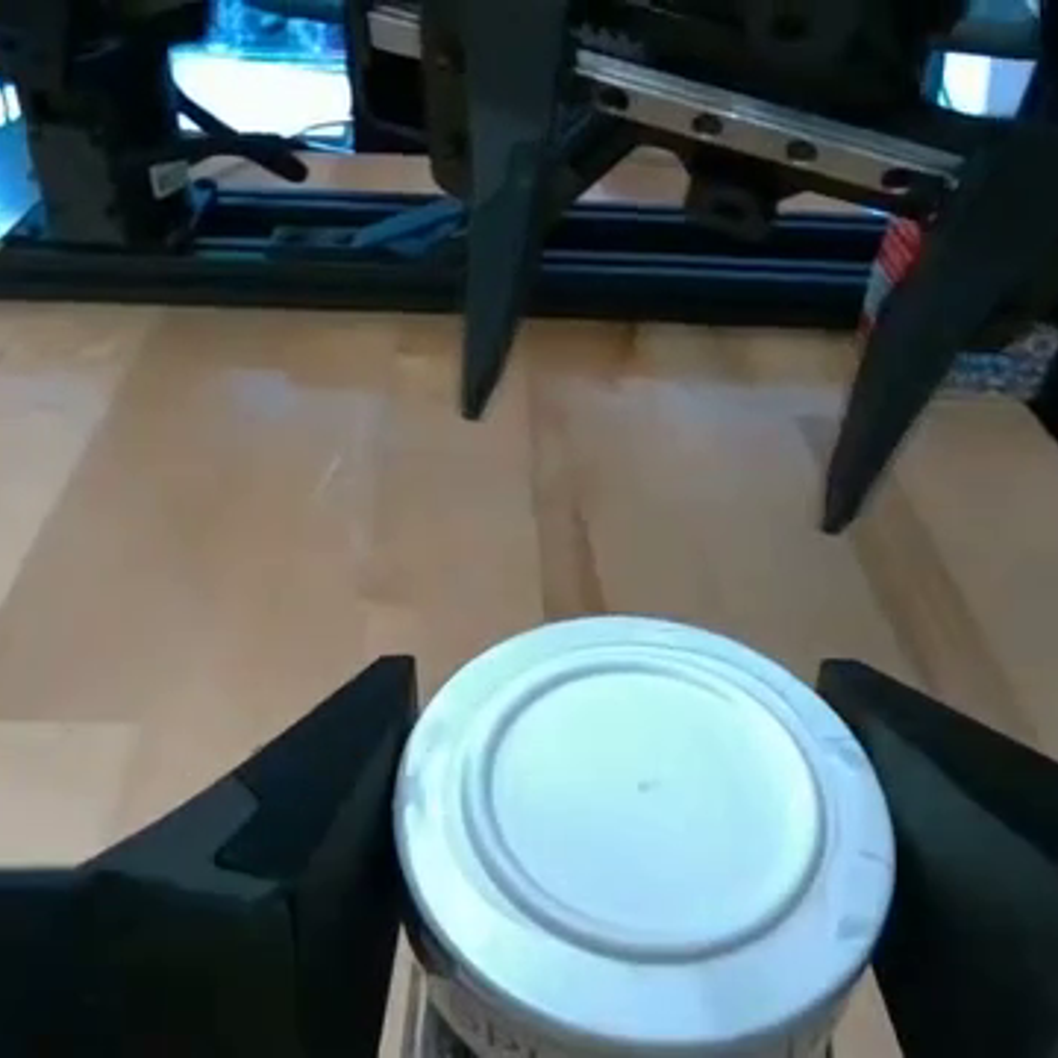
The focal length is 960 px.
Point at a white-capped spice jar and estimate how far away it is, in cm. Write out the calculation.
Pixel: (645, 812)
Opposite edges: (398, 837), (891, 837)
Apparent size = 891 - 398 = 493 px
Physical size: about 4.1 cm
Distance = focal length * physical size / apparent size = 960 * 4.1 / 493 = 8.0 cm
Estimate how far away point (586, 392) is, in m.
0.338
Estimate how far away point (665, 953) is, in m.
0.071
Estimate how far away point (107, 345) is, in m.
0.344
